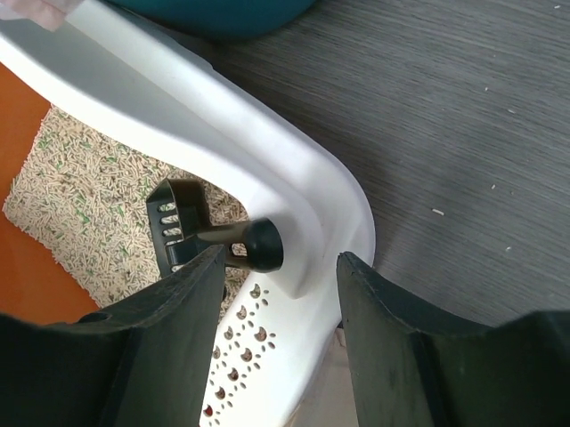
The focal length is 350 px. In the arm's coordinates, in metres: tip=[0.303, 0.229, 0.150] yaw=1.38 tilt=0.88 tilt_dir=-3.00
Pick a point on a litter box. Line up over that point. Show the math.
Litter box: at (108, 67)
Where the gripper would land: (285, 252)
Offset right in the image ≈ -0.093 m
Offset up in the image ≈ 0.089 m
Image right, in the arm's axes = (cos(yaw), sin(yaw)) = (cos(1.38), sin(1.38)) = (0.190, 0.982)
Image up, in the arm's axes = (-sin(yaw), cos(yaw)) = (-0.982, 0.190)
Move = offset right × image right + offset up × image up = -0.093 × (0.190, 0.982) + 0.089 × (-0.982, 0.190) = (-0.105, -0.074) m
Goal = tip + move = (0.303, 0.229) + (-0.105, -0.074) = (0.198, 0.155) m
Length of the move = √((-0.105)² + (-0.074)²) = 0.128 m
Lined up before the move (within 0.02 m)? 0.128 ≥ 0.02, so no
